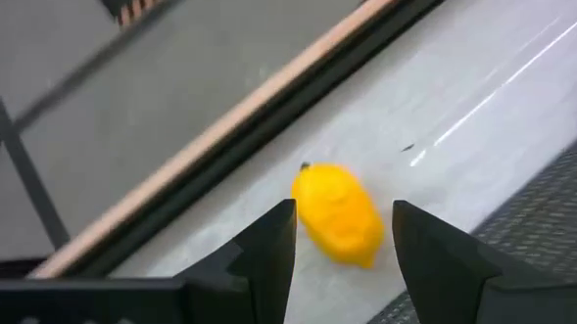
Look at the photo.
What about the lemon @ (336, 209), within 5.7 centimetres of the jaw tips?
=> no
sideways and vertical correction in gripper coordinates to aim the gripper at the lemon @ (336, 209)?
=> 0.2 centimetres right, 3.9 centimetres down
